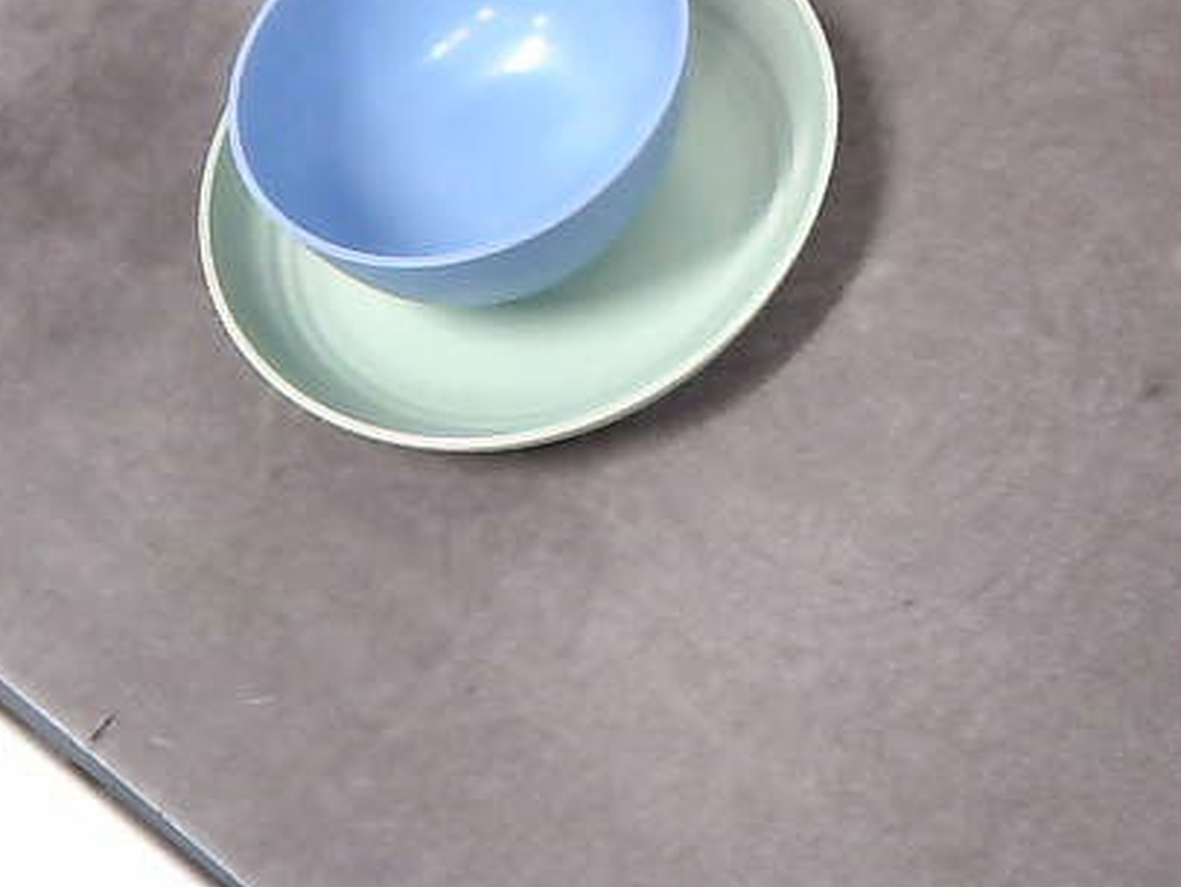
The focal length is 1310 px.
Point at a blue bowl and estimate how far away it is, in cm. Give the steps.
Pixel: (456, 103)
Opposite edges: (228, 121), (675, 121)
Size in the image = 675 - 228 = 447 px
True size: about 13.1 cm
Depth = focal length * true size / size in the image = 1310 * 13.1 / 447 = 38.4 cm
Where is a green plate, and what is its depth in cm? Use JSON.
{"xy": [535, 372], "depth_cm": 39.1}
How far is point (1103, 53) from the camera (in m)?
0.389
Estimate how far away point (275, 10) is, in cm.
39.1
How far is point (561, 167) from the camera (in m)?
0.411
